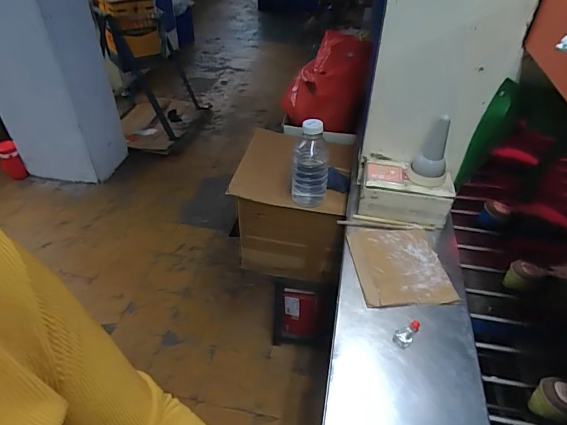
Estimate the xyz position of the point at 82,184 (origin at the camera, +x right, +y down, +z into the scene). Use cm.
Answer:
(-121.6, -16.6, 245.3)

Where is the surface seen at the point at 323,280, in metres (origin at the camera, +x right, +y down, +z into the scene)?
(0.126, 0.218, 1.260)

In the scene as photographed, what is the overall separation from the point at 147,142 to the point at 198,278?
4.074 ft

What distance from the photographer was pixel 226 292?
5.673 ft

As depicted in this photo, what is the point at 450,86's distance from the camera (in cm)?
82.1

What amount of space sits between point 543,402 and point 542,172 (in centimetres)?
60.3

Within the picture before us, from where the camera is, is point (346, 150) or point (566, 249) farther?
point (346, 150)

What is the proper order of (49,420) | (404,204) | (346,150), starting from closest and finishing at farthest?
(49,420), (404,204), (346,150)

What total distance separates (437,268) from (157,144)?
226.2cm

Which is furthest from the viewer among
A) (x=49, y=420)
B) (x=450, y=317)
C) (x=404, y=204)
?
(x=404, y=204)

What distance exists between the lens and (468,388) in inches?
23.93

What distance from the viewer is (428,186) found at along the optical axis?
2.827 ft

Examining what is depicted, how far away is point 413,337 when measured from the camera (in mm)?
670

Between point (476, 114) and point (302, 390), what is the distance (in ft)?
3.69

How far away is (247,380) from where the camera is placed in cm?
152.4

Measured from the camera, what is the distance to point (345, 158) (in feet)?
4.47

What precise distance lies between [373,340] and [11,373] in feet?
1.90

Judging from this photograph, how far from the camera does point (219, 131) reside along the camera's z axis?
274.6 centimetres

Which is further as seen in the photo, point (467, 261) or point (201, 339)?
point (201, 339)

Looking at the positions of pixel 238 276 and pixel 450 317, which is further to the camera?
pixel 238 276

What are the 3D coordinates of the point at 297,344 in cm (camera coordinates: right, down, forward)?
(5.3, 50.9, 152.4)

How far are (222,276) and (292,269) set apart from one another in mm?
663

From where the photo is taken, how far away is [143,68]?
249.6cm
